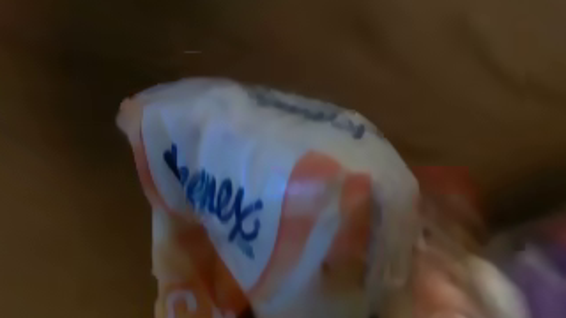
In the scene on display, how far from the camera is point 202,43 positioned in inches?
9.10

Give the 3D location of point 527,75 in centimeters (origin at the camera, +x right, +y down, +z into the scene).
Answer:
(15.1, -5.2, 34.8)

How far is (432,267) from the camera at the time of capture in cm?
28.2

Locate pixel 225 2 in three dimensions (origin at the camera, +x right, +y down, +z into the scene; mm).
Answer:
(-24, -65, 236)

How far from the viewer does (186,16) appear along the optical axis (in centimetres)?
22.7

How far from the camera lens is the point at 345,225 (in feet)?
0.229

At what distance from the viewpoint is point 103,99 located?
21.0 cm

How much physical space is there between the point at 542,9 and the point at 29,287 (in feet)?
1.073

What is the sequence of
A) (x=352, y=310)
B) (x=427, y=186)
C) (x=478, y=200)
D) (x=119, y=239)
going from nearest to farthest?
(x=352, y=310)
(x=119, y=239)
(x=427, y=186)
(x=478, y=200)

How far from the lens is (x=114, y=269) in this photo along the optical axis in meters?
0.213

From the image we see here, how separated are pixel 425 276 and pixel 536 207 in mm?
114

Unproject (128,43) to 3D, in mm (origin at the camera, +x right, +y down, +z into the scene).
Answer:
(-58, -44, 215)

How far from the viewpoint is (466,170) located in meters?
0.316

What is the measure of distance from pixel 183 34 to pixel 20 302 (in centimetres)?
11.4

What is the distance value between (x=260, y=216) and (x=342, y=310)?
1.6 cm

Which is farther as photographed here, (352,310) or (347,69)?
(347,69)

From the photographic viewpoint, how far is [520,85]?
0.343 m

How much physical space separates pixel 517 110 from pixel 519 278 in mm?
109

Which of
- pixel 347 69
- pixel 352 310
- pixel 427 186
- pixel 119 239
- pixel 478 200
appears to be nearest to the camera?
pixel 352 310

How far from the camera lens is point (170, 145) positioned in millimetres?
91

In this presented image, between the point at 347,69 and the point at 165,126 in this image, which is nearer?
the point at 165,126

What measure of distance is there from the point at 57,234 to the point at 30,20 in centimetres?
7.5
